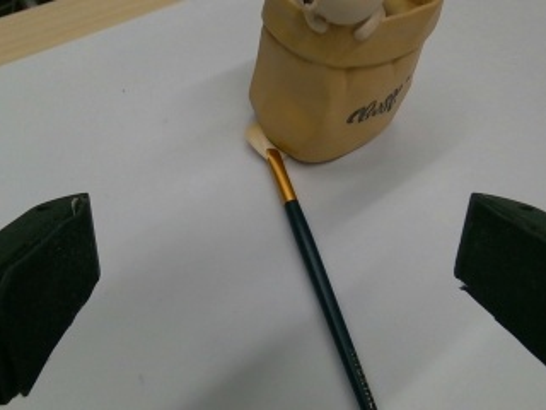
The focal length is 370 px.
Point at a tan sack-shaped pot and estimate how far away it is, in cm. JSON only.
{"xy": [331, 81], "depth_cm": 15.6}
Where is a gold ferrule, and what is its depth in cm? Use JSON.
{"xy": [273, 158], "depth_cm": 19.5}
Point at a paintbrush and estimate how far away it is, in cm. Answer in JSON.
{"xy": [256, 139], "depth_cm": 20.1}
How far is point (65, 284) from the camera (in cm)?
7.2
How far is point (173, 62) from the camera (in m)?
0.248
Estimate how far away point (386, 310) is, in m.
0.157
